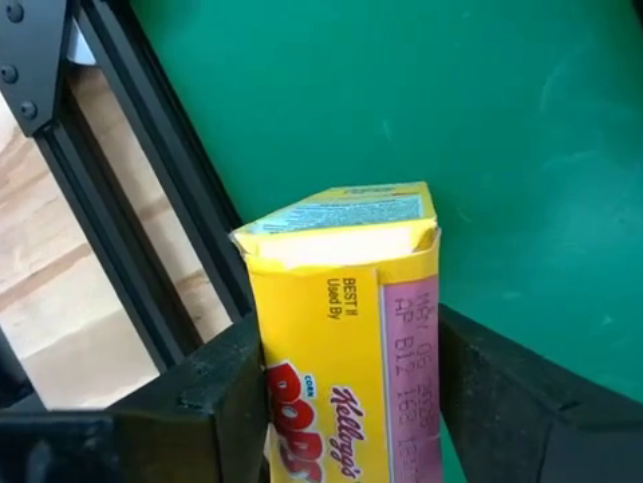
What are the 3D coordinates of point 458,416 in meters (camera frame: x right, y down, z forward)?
(0.027, 0.035, 0.087)

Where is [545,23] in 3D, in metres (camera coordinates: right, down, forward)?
(0.090, -0.087, 0.174)

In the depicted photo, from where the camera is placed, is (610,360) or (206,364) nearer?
(206,364)

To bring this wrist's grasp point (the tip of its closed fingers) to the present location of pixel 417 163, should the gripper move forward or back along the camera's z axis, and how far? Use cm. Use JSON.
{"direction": "forward", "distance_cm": 8.7}

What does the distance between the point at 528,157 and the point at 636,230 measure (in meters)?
0.05

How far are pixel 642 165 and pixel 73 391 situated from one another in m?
0.33

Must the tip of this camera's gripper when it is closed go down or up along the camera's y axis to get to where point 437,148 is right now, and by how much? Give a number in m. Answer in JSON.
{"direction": "up", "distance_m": 0.061}

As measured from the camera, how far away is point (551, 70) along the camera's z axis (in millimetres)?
177

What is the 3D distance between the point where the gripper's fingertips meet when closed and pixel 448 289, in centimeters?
10.7

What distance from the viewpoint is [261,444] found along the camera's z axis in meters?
0.09

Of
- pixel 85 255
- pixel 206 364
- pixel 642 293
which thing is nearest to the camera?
pixel 206 364

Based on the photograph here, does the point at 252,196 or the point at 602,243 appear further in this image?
the point at 252,196

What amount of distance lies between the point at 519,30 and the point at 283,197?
0.406 ft

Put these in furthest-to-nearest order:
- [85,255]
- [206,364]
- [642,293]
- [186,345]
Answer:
[85,255] > [186,345] > [642,293] > [206,364]

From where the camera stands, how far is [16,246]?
26.3cm

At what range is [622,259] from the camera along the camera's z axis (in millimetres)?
183

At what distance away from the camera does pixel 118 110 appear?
224mm

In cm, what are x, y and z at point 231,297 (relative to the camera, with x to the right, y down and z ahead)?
(-4.4, 2.7, 21.1)

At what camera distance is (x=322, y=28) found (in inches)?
7.69

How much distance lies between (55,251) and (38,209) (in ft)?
0.09

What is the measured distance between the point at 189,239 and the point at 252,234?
0.14 metres

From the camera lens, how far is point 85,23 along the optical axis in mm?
205

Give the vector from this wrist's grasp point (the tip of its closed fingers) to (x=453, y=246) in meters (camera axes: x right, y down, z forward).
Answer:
(0.052, -0.018, 0.089)

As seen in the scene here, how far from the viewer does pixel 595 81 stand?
0.17m

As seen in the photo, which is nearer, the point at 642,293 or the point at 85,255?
the point at 642,293

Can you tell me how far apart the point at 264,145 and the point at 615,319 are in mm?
177

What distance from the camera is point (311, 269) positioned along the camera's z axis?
77mm
